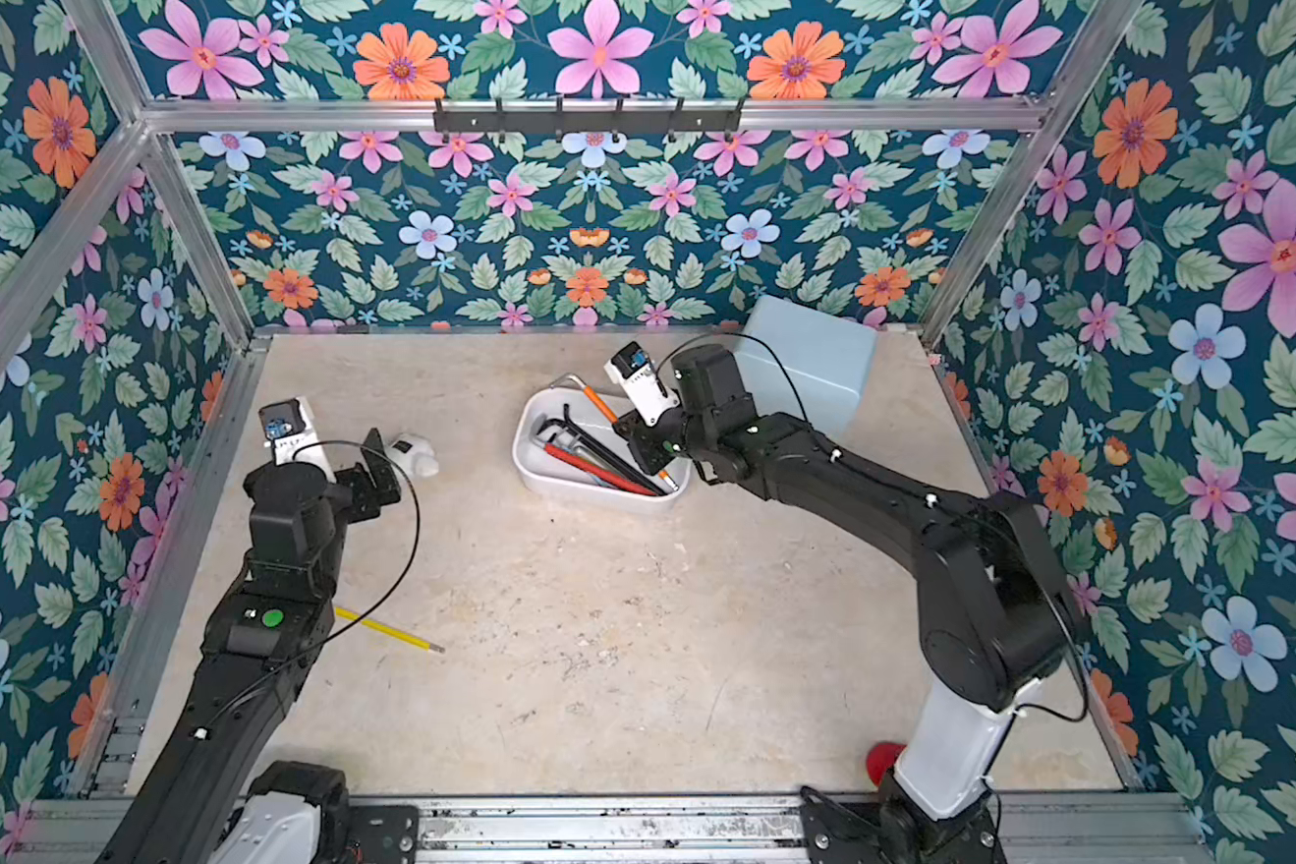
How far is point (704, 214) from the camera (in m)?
1.09
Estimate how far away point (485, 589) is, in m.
0.94
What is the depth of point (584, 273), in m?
1.18
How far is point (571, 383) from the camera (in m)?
0.95
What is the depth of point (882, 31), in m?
0.88
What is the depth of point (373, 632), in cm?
89.7
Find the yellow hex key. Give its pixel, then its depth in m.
(424, 644), 0.895 m
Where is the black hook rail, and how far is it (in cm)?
(581, 115), 93.6 cm
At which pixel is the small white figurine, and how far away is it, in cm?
(413, 451), 102.8 cm
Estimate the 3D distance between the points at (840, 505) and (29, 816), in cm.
90.1
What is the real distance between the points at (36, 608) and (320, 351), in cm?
54.3
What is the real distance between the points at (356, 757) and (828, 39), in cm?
102.3
